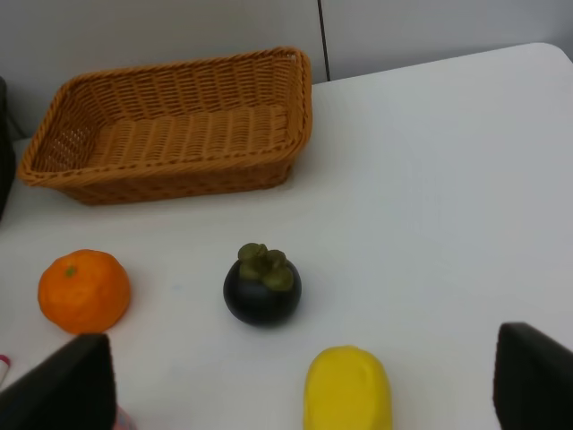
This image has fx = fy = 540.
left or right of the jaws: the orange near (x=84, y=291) left
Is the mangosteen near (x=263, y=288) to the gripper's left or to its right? left
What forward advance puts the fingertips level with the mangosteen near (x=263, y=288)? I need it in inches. 10.1 inches
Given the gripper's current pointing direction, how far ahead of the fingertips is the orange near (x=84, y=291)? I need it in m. 0.287 metres
